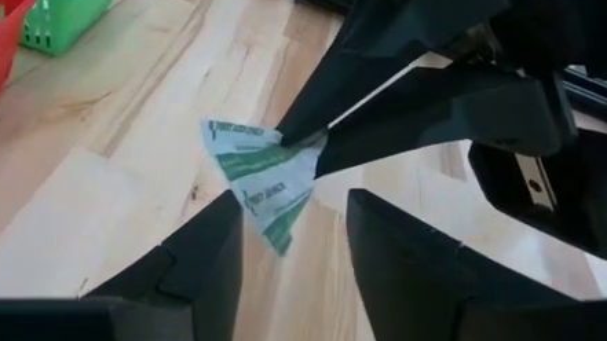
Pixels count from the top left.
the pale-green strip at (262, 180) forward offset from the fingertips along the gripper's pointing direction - 11 mm
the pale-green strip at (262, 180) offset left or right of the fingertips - Left 9 mm
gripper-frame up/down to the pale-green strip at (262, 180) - Up 3 mm
